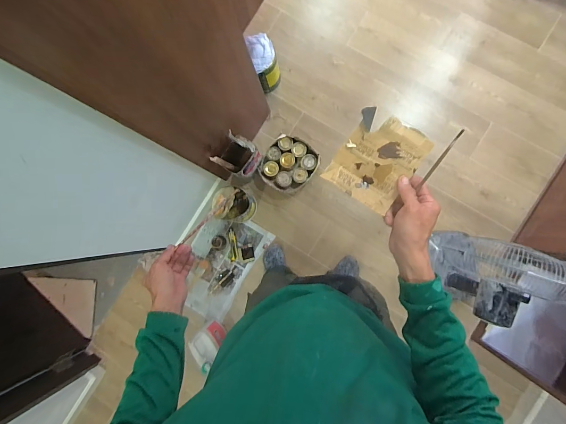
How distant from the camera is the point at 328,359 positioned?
37.7cm

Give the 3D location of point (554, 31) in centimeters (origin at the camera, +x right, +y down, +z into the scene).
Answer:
(124.6, -83.3, 137.4)

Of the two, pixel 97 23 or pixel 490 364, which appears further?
pixel 490 364

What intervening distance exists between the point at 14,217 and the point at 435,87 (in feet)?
5.54

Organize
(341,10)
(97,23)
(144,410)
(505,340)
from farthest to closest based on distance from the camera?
(341,10) → (505,340) → (97,23) → (144,410)

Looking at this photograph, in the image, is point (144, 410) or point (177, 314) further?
point (177, 314)

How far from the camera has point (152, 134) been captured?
92.3cm

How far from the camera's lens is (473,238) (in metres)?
1.27

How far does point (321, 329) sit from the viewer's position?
42.8 cm

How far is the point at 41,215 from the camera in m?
0.75

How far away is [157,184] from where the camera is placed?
3.653ft

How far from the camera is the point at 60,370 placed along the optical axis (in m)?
1.31

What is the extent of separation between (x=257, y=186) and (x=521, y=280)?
123.7 centimetres

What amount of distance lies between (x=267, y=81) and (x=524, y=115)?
1.22 meters

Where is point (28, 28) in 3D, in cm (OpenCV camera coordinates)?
(-38.3, -27.7, 45.0)

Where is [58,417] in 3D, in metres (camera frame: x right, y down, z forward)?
(-0.965, 0.884, 1.286)

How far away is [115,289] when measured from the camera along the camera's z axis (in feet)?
5.08

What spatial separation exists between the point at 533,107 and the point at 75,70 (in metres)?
1.75

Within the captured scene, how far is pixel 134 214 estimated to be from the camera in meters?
1.07

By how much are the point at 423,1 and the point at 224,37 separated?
3.921 ft

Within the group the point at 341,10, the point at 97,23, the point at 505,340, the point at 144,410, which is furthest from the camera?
the point at 341,10

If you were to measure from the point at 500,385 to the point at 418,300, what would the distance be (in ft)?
4.78

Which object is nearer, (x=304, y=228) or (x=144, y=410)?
(x=144, y=410)
